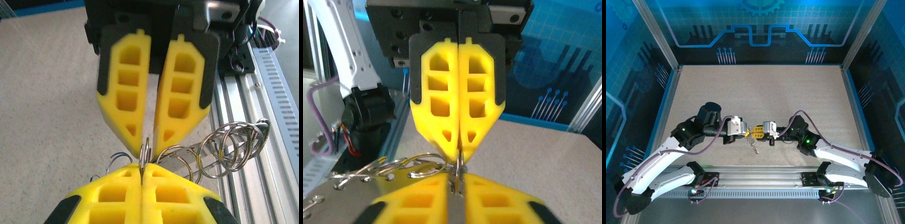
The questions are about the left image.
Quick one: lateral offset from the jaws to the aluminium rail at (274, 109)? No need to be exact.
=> 24 cm right.
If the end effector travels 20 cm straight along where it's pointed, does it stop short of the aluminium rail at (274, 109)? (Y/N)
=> Y.
